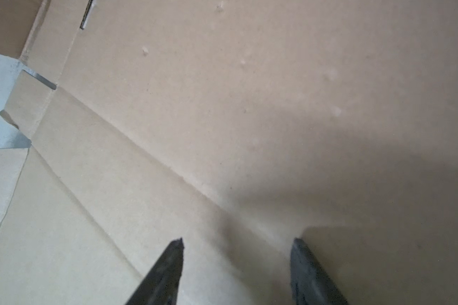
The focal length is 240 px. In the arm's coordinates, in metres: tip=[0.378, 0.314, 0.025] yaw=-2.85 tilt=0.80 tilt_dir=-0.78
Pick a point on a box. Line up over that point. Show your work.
Box: pixel (314, 77)
Going straight down, the gripper lands at: (246, 249)
Error right in the picture ~ 0.034 m
Error up in the picture ~ 0.067 m
Picture right, in the arm's axes = (cos(yaw), sin(yaw)) = (cos(-2.85), sin(-2.85)) = (-0.958, -0.287)
Picture up, in the arm's axes = (-sin(yaw), cos(yaw)) = (0.287, -0.958)
Move = error right * picture right + error up * picture up = 0.034 * (-0.958, -0.287) + 0.067 * (0.287, -0.958) = (-0.013, -0.074) m
Target = tip + move = (0.378, 0.314) + (-0.013, -0.074) = (0.365, 0.240) m
Distance to move = sqrt((-0.013)**2 + (-0.074)**2) = 0.075 m
Lined up before moving (within 0.02 m)? 0.075 >= 0.02, so no
